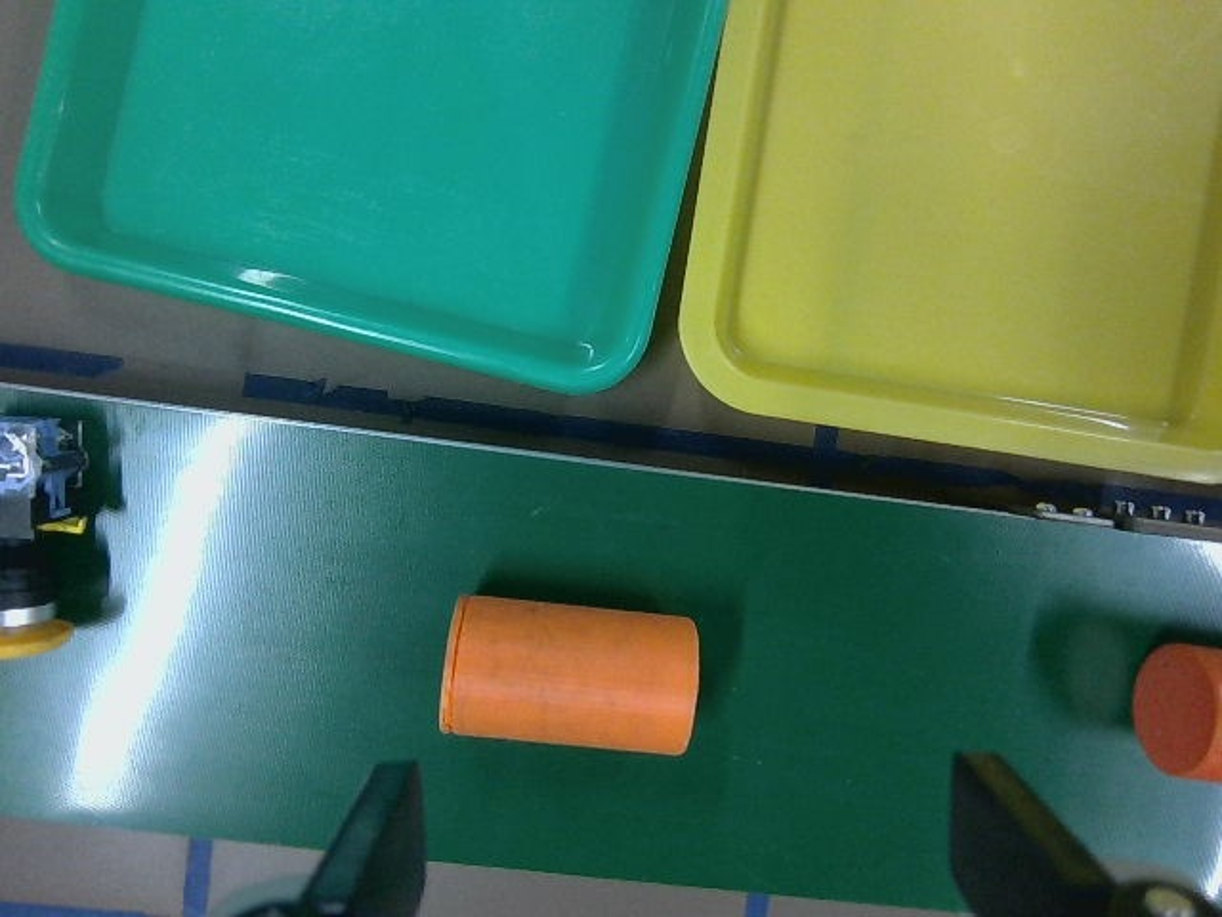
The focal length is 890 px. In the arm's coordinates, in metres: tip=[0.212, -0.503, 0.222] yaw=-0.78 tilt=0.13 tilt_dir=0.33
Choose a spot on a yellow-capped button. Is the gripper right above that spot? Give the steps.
Yellow-capped button: at (39, 554)
Spot straight below the gripper: (629, 639)
Offset right in the image ≈ -0.195 m
Offset up in the image ≈ 0.031 m
Image right, in the arm's axes = (cos(yaw), sin(yaw)) = (cos(-0.78), sin(-0.78)) = (0.711, -0.703)
Image up, in the arm's axes = (-sin(yaw), cos(yaw)) = (0.703, 0.711)
Move = offset right * image right + offset up * image up = -0.195 * (0.711, -0.703) + 0.031 * (0.703, 0.711) = (-0.117, 0.159) m
Goal = tip + move = (0.212, -0.503) + (-0.117, 0.159) = (0.095, -0.344) m
Distance to move = sqrt((-0.117)^2 + 0.159^2) = 0.197 m
Lined up (within 0.02 m)? 0.197 >= 0.02, so no
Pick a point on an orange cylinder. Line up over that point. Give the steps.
Orange cylinder: at (569, 673)
Spot straight below the gripper: (629, 639)
Offset right in the image ≈ -0.019 m
Offset up in the image ≈ -0.009 m
Image right, in the arm's axes = (cos(yaw), sin(yaw)) = (cos(-0.78), sin(-0.78)) = (0.711, -0.703)
Image up, in the arm's axes = (-sin(yaw), cos(yaw)) = (0.703, 0.711)
Move = offset right * image right + offset up * image up = -0.019 * (0.711, -0.703) + (-0.009) * (0.703, 0.711) = (-0.020, 0.007) m
Goal = tip + move = (0.212, -0.503) + (-0.020, 0.007) = (0.192, -0.496) m
Distance to move = sqrt((-0.020)^2 + 0.007^2) = 0.021 m
Lined up already (within 0.02 m)? 0.021 >= 0.02, so no
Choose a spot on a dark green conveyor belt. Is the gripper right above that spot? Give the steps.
Dark green conveyor belt: at (860, 575)
Spot straight below the gripper: (629, 639)
Offset right in the image ≈ 0.086 m
Offset up in the image ≈ 0.016 m
Image right, in the arm's axes = (cos(yaw), sin(yaw)) = (cos(-0.78), sin(-0.78)) = (0.711, -0.703)
Image up, in the arm's axes = (-sin(yaw), cos(yaw)) = (0.703, 0.711)
Move = offset right * image right + offset up * image up = 0.086 * (0.711, -0.703) + 0.016 * (0.703, 0.711) = (0.072, -0.049) m
Goal = tip + move = (0.212, -0.503) + (0.072, -0.049) = (0.284, -0.552) m
Distance to move = sqrt(0.072^2 + (-0.049)^2) = 0.087 m
Lined up (within 0.02 m)? 0.087 >= 0.02, so no
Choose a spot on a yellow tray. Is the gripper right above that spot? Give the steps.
Yellow tray: at (764, 373)
Spot straight below the gripper: (629, 639)
Offset right in the image ≈ 0.063 m
Offset up in the image ≈ 0.093 m
Image right, in the arm's axes = (cos(yaw), sin(yaw)) = (cos(-0.78), sin(-0.78)) = (0.711, -0.703)
Image up, in the arm's axes = (-sin(yaw), cos(yaw)) = (0.703, 0.711)
Move = offset right * image right + offset up * image up = 0.063 * (0.711, -0.703) + 0.093 * (0.703, 0.711) = (0.110, 0.022) m
Goal = tip + move = (0.212, -0.503) + (0.110, 0.022) = (0.322, -0.481) m
Distance to move = sqrt(0.110^2 + 0.022^2) = 0.112 m
Lined up (within 0.02 m)? 0.112 >= 0.02, so no
